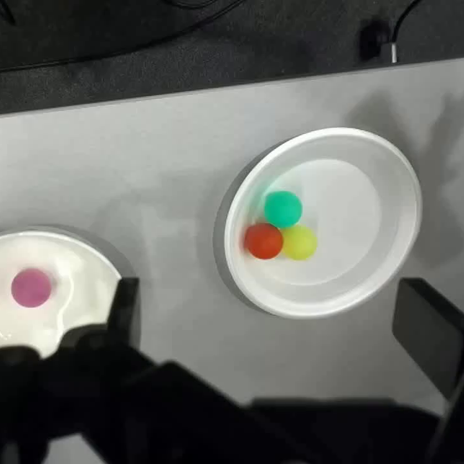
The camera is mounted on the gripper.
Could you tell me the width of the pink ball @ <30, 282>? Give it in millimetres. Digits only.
38

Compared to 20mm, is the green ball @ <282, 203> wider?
Yes

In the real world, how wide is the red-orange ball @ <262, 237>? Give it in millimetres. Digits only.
40

